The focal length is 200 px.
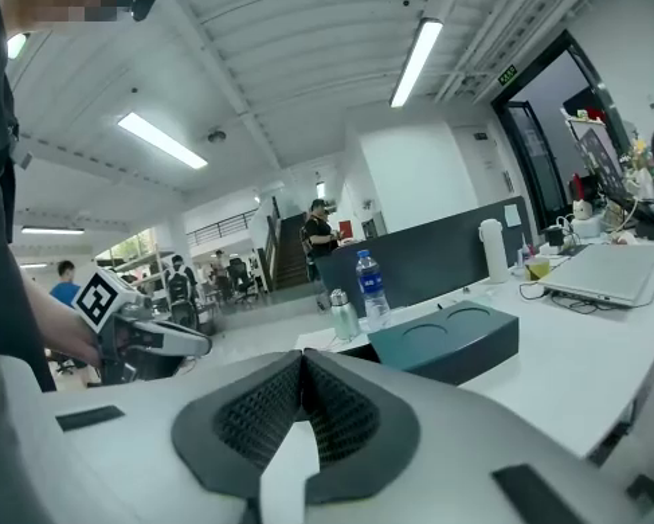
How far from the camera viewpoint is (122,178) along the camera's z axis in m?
1.866

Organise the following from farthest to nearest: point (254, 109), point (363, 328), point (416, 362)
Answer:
point (254, 109), point (363, 328), point (416, 362)

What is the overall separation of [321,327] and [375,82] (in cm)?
334.9

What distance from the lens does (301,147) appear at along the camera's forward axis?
118.46 inches

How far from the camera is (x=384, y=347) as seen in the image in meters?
0.345

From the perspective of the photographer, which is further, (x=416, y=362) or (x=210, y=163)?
(x=210, y=163)

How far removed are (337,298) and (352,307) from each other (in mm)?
49

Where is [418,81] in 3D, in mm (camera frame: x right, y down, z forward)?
(1255, -2303, 1974)

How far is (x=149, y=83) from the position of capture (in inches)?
39.08

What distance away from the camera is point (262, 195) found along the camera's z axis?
11.470 feet

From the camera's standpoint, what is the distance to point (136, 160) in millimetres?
1836

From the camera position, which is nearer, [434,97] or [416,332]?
[416,332]

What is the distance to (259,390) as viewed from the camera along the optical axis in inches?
2.89

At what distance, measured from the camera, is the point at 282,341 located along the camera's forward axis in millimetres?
2730

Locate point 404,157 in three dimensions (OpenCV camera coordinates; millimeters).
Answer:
(1031, -1324, 2371)

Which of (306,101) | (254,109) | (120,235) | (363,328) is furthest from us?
(120,235)

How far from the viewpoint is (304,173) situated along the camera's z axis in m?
3.524

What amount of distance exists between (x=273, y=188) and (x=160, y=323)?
3.634 m

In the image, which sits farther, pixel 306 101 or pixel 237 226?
pixel 237 226

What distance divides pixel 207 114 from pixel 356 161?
2.015m

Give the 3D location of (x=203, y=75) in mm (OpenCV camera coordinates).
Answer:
(-1083, -1669, 1195)

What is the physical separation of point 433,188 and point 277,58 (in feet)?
7.590

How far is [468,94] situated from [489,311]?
3886 mm
